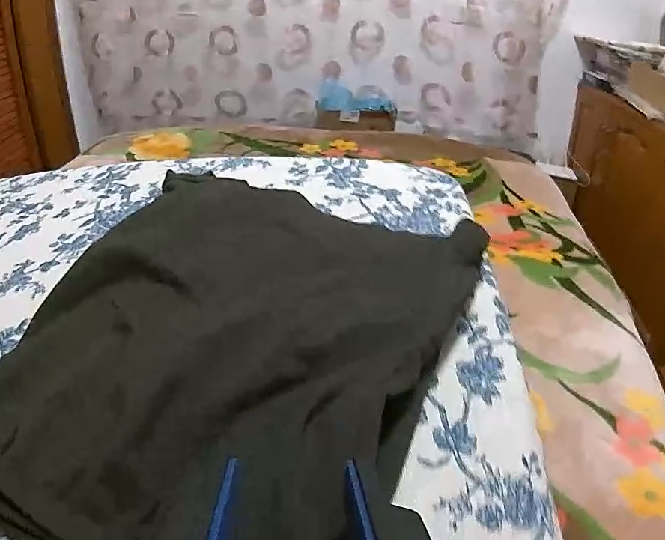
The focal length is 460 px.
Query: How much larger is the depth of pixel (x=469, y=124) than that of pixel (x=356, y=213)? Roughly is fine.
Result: ~1.66 m
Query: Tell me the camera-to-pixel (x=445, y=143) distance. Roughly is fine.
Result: ~1.49 m
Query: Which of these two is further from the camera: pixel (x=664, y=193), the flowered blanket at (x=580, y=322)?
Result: Pixel (x=664, y=193)
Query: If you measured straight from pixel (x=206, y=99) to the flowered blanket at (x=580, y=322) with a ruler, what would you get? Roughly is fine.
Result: ~1.97 m
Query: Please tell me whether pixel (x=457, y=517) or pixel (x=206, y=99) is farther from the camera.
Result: Pixel (x=206, y=99)
